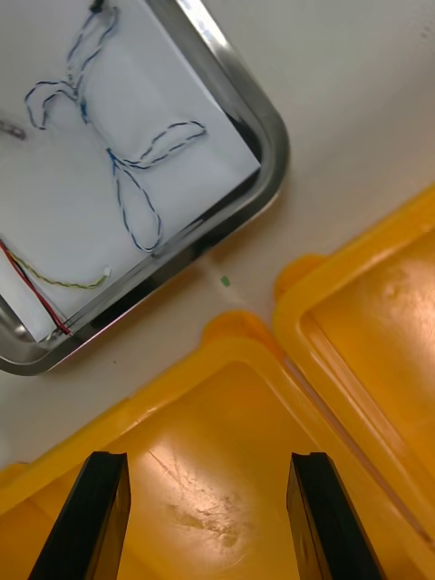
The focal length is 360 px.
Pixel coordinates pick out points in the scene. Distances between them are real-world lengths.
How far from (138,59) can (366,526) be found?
1.329ft

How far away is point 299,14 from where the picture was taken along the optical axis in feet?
0.683

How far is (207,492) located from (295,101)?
0.316 metres

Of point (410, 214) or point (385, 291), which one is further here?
point (385, 291)

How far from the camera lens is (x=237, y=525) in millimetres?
322

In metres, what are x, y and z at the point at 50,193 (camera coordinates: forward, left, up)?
(0.246, 0.110, 0.067)

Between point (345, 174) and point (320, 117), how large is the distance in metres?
0.039

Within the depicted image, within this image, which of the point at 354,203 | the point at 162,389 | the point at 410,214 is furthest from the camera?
the point at 354,203

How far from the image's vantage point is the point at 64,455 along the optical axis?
9.12 inches

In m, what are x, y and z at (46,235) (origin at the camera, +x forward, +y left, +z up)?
(0.255, 0.117, 0.039)

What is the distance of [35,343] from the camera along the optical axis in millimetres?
274

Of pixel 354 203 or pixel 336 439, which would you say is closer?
pixel 336 439

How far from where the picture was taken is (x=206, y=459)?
0.304 metres

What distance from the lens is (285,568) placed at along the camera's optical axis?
13.13 inches

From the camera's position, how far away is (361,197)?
0.771 feet

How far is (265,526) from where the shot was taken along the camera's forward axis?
32.0 centimetres

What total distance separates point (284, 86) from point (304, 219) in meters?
0.084

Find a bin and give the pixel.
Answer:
(227, 517)
